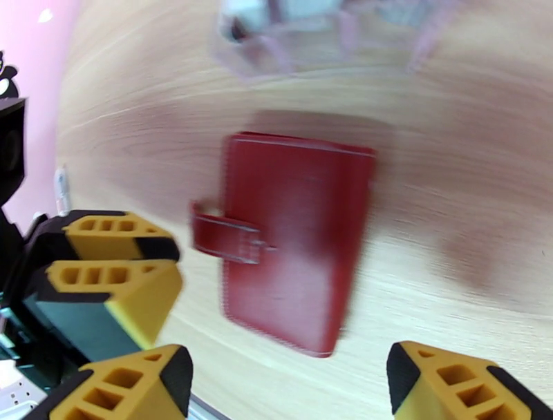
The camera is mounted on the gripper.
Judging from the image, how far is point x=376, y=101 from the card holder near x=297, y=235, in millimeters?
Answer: It comes to 71 mm.
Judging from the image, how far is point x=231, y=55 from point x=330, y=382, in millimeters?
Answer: It comes to 211 mm.
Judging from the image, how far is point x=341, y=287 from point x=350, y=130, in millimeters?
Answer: It comes to 72 mm.
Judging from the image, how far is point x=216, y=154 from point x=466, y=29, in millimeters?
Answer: It comes to 158 mm.
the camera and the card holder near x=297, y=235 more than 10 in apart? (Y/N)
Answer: N.
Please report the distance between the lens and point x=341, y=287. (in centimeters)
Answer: The depth is 12.8 cm.
